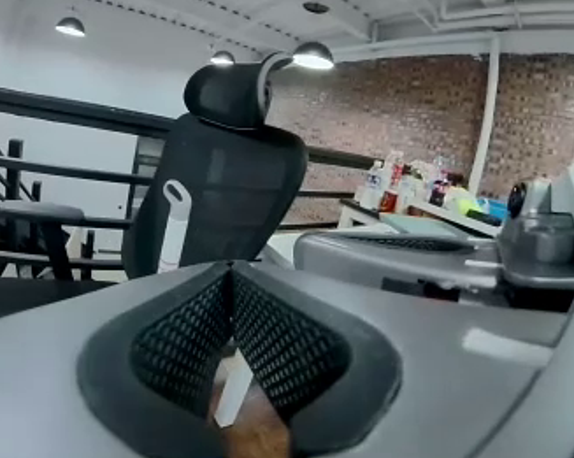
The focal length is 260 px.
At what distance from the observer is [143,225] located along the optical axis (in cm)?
63.2

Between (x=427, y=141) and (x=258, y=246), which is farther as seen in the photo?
(x=427, y=141)

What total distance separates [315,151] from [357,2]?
3.30m

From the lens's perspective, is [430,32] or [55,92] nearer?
[430,32]

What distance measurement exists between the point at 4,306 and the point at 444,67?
14.134 feet

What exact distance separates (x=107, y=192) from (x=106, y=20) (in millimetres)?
3602

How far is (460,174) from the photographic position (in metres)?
3.02

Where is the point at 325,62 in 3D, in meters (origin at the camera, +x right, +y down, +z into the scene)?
(0.538, -1.895, 2.722)

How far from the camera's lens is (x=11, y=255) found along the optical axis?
0.67 m

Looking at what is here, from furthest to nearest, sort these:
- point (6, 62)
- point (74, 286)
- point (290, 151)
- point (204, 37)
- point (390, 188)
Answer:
point (204, 37), point (6, 62), point (390, 188), point (74, 286), point (290, 151)

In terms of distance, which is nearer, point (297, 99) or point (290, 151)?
point (290, 151)

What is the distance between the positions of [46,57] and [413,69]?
6.42m

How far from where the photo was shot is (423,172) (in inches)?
64.52

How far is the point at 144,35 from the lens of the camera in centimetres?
393.1

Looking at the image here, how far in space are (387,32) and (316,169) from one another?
2536 mm

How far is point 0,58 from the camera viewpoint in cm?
222.5

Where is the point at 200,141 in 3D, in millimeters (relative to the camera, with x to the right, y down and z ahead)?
(-197, -198, 566)

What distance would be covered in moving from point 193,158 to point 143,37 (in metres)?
5.68

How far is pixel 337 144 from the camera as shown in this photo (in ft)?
14.27

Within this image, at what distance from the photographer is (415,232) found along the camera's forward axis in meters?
0.66

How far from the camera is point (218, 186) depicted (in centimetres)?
48.0

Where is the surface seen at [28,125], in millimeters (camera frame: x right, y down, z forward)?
(-4474, -1484, 3013)

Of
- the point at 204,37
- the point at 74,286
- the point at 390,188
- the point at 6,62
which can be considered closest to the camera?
the point at 74,286
